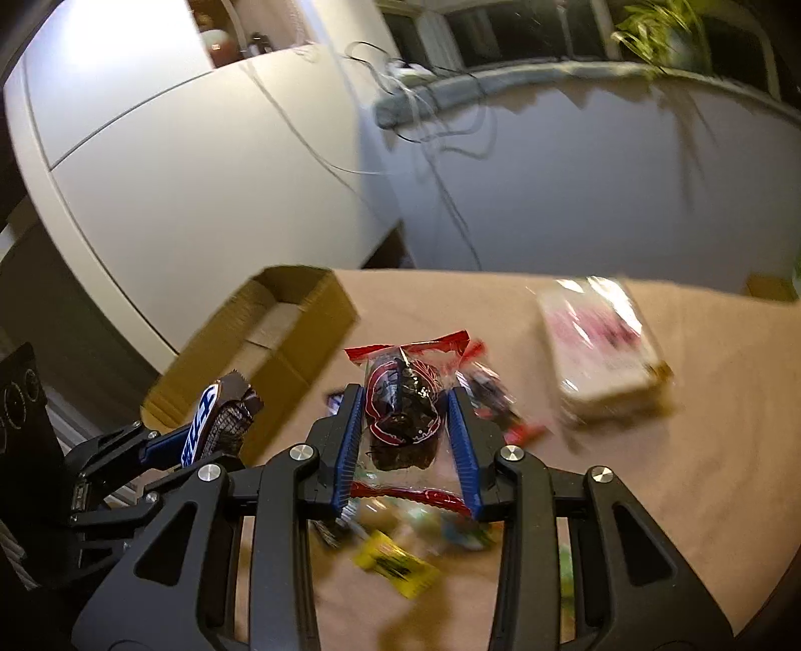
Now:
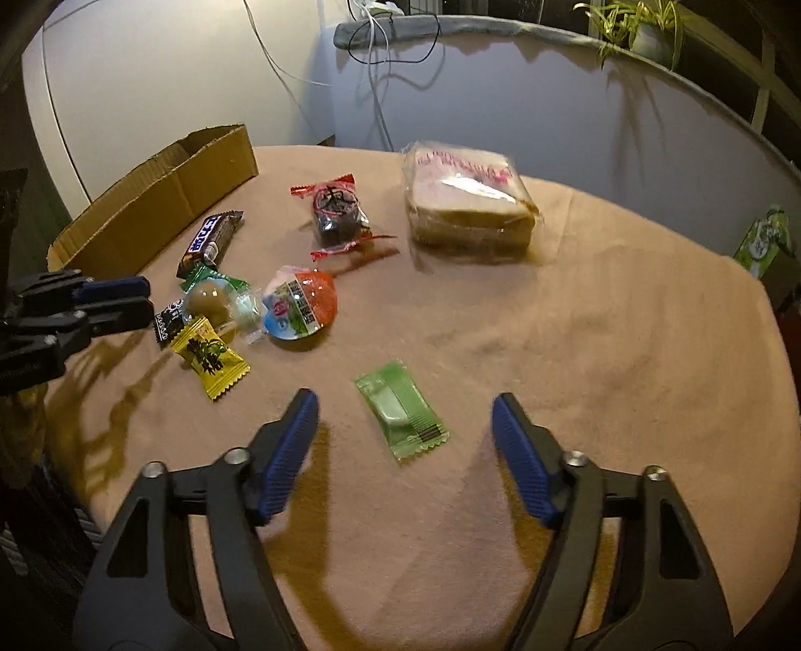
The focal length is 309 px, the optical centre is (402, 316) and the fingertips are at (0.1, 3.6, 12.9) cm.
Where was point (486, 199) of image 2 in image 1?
[628, 373]
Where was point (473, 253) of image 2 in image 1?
[615, 419]
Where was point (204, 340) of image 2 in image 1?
[391, 556]
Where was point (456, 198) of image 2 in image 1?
[603, 378]
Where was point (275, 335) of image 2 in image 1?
[462, 545]
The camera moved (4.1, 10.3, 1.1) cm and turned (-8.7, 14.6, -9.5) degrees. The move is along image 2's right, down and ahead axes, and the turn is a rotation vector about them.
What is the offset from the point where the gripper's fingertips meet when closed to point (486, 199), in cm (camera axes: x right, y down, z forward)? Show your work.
Same point in image 1: (628, 373)
Lens distortion: too large to triangulate
Depth by eye ≈ 18.0 cm
Right of the camera ≈ 5.3 cm
Down from the camera ≈ -7.4 cm
From the fingertips = (right, down, depth) − fingertips = (5.3, -7.4, 18.0) − (0.1, 3.6, 12.9) = (5.2, -11.0, 5.1) cm
If I closed now, would that point be between the fingertips? no
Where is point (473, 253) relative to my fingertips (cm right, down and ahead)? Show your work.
Same point in image 1: (615, 419)
Lens distortion: too large to triangulate
Depth by eye ≈ 19.6 cm
Right of the camera ≈ 4.7 cm
Down from the camera ≈ -4.1 cm
From the fingertips = (right, down, depth) − fingertips = (4.7, -4.1, 19.6) − (0.1, 3.6, 12.9) = (4.6, -7.7, 6.7) cm
If I closed now, would that point be between the fingertips? no
